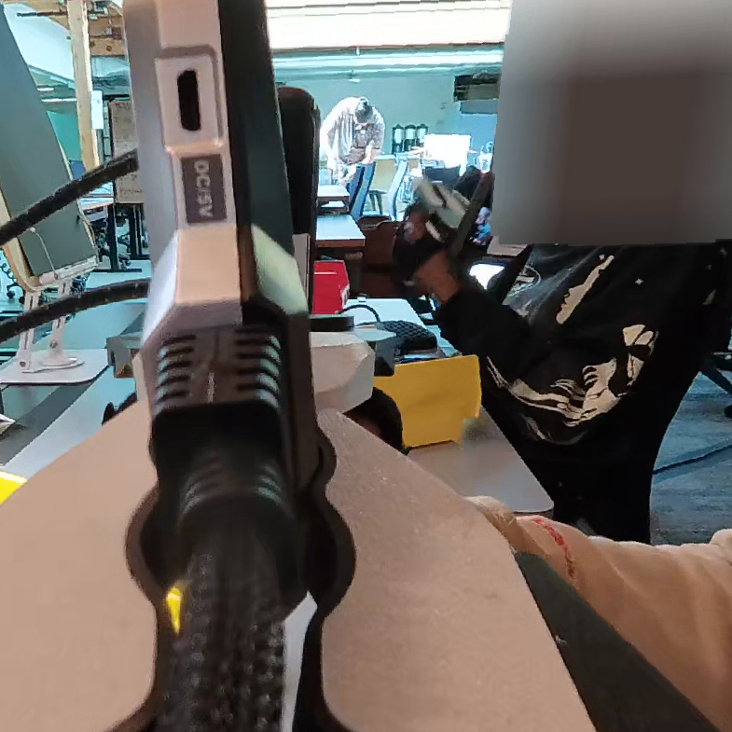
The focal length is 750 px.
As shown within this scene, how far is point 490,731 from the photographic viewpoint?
7.0cm

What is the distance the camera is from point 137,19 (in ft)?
0.309

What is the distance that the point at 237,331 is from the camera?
0.308ft

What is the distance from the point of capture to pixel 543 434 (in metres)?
1.082

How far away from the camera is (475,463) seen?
0.840 meters

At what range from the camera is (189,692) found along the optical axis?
0.203 ft

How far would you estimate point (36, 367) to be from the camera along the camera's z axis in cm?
117.2
